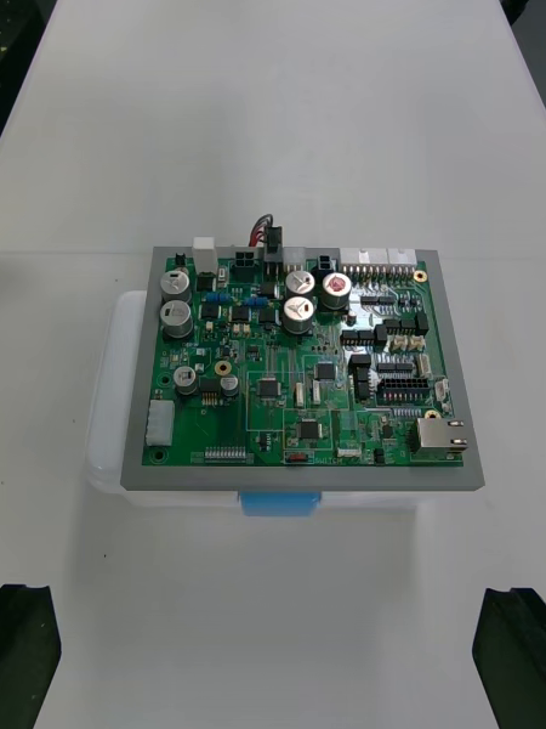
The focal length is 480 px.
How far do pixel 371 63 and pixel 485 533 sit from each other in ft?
2.127

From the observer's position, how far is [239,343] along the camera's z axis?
28.5 cm

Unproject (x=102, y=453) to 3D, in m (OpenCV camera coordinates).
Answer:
(-0.103, 0.054, 0.288)

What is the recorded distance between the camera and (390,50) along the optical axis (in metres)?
0.704

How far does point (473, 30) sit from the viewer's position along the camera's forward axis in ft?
2.426

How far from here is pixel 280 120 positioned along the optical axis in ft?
2.024

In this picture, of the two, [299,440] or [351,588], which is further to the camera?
[351,588]

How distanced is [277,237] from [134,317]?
0.112m

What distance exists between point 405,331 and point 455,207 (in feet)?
1.097

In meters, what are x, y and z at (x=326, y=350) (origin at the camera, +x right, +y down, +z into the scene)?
(0.032, -0.008, 0.285)

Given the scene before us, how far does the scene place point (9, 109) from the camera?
5.532 feet

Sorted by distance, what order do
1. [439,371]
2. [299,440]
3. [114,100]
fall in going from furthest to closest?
[114,100], [439,371], [299,440]

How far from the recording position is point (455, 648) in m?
0.338

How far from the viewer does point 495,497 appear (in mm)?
391

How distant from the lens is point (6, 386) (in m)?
0.421

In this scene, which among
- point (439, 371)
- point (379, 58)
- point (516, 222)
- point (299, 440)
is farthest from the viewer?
point (379, 58)

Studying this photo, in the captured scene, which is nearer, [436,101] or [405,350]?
[405,350]

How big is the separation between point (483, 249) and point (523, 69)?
0.374 m

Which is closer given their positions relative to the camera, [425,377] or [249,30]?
[425,377]

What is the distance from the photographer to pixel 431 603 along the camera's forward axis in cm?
35.2

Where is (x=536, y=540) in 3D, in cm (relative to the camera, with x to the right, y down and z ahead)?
(21.0, 14.0, 37.4)

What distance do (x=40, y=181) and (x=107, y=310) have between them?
0.212 m

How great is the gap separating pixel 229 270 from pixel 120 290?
8.13 inches
